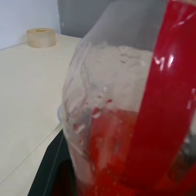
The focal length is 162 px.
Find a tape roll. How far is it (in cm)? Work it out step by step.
Position in the image: (41, 37)
Edges: (26, 38), (55, 37)
Apparent size = sqrt((55 - 26)^2 + (38 - 37)^2) = 29 px
Actual size: about 10.5 cm
Distance = focal length * actual size / apparent size = 162 * 10.5 / 29 = 58.7 cm
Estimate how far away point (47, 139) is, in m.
0.236
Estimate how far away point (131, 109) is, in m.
0.074
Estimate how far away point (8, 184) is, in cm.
18.1
